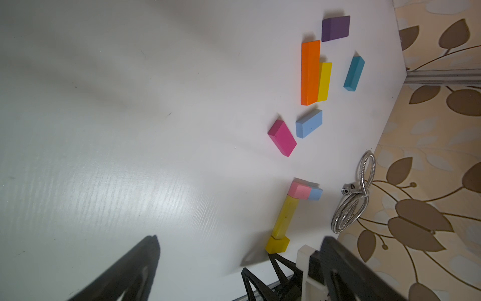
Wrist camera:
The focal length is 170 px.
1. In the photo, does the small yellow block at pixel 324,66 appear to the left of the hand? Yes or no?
no
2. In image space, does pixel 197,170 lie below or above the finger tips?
Pixel 197,170 appears above the finger tips in the picture.
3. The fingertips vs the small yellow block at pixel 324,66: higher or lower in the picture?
In the picture, the fingertips appear lower than the small yellow block at pixel 324,66.
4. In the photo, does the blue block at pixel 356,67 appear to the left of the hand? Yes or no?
no
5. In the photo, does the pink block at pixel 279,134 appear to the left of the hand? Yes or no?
no
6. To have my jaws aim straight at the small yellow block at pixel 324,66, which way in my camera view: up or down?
To face the small yellow block at pixel 324,66 head-on, the arm should shift in its camera frame up.
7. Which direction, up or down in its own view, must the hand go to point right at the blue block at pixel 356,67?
In the wrist camera image, pointing straight at the blue block at pixel 356,67 requires the gripper to move up.
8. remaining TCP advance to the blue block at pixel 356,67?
Projected onto the approach axis, the distance from the fingertips to the blue block at pixel 356,67 comes to 31.8 centimetres.
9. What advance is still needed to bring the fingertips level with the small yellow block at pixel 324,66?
For the fingertips to be even with the small yellow block at pixel 324,66, the arm must advance 24.8 centimetres.
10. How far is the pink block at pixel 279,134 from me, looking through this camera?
Measured from the camera, the pink block at pixel 279,134 is 26.5 centimetres away.
